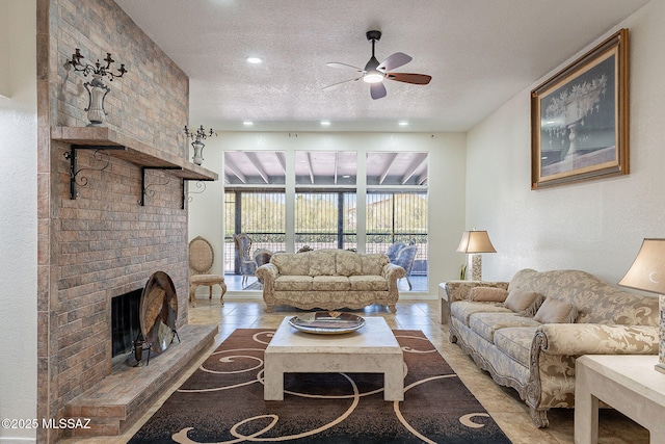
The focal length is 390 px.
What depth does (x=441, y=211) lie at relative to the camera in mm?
6965

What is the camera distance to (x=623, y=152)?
10.0ft

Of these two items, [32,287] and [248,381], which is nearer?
[32,287]

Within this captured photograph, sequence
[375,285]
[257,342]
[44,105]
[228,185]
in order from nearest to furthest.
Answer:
[44,105]
[257,342]
[375,285]
[228,185]

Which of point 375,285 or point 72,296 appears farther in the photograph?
point 375,285

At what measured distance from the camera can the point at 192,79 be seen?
4.43 meters

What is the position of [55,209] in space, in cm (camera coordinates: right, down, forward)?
(-161, -7, 228)

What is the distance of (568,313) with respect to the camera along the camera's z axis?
3076mm

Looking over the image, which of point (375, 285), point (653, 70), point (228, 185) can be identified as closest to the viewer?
point (653, 70)

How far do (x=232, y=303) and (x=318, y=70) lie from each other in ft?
13.6

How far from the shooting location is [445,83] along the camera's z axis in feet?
14.8

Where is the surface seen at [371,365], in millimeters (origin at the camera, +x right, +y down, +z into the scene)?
(288, 1060, 2891)

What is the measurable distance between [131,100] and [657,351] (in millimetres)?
4040

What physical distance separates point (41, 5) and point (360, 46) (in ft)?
7.79

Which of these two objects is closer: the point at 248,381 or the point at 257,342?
the point at 248,381

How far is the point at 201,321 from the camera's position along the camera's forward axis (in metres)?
5.27

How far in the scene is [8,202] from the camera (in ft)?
7.39

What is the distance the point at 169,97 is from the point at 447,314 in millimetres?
4150

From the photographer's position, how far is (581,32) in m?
3.32

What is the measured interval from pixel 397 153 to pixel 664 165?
4549 millimetres

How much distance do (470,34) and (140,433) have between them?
387cm

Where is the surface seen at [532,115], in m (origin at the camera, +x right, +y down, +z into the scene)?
(2.27, -1.20, 4.45)

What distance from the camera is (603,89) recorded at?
329 centimetres
